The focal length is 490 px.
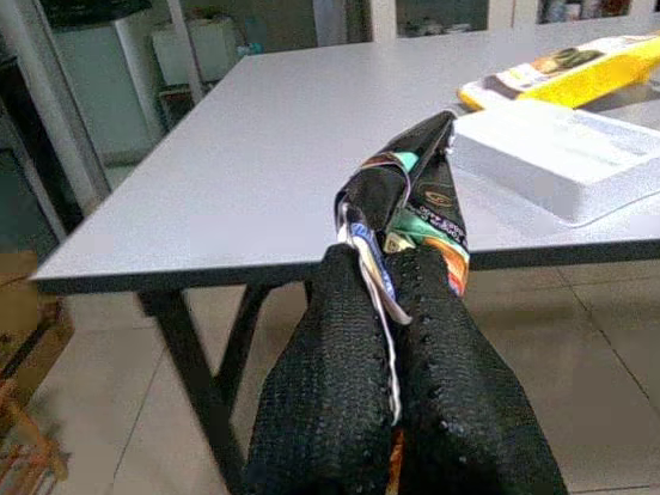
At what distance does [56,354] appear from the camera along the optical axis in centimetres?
131.3

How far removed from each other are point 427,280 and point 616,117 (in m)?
0.47

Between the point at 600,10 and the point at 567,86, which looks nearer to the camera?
the point at 567,86

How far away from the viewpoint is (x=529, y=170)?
34.9cm

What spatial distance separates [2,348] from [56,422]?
0.693 ft

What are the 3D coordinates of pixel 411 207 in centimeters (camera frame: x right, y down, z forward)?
(2.2, -1.1, 12.8)

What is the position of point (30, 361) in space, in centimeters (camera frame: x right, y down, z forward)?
(-73.6, 28.0, 121.7)

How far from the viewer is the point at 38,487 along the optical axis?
1.02m

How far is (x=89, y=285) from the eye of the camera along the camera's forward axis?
0.37 metres

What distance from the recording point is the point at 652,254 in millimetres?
313

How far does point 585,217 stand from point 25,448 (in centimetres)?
122.1

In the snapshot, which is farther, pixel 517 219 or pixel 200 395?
pixel 200 395

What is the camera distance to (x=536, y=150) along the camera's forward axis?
0.36 metres

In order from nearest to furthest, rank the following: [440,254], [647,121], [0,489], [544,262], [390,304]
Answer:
[390,304]
[440,254]
[544,262]
[647,121]
[0,489]

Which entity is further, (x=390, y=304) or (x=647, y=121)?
(x=647, y=121)

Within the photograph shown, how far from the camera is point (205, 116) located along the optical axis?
0.65m

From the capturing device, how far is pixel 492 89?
0.51 meters

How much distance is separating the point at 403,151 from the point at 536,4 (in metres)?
1.32

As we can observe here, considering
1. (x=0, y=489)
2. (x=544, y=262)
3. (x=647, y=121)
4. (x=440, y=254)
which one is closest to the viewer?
(x=440, y=254)

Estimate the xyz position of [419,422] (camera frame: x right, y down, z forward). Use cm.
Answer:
(1.1, 2.2, 6.1)

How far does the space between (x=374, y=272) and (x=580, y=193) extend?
28.8 centimetres

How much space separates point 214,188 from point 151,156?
13.8cm

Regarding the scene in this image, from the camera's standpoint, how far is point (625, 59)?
1.485ft
